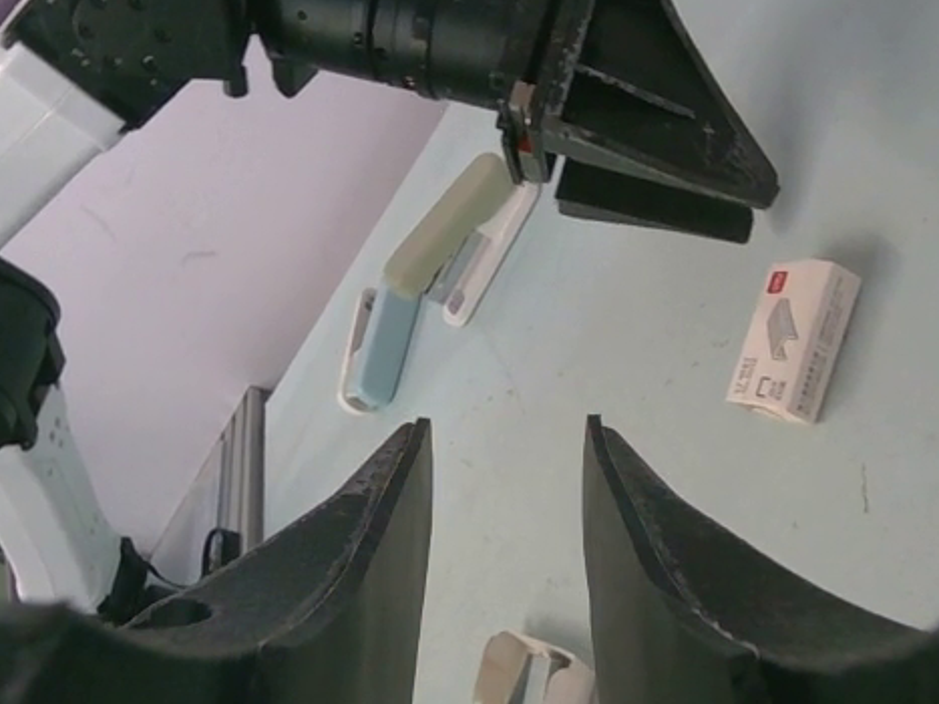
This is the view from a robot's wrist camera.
Looking down the gripper's axis, the fingertips are behind the small box at 799,322 by 11 centimeters.
In the photo, the small box at 799,322 is found to the right of the gripper.
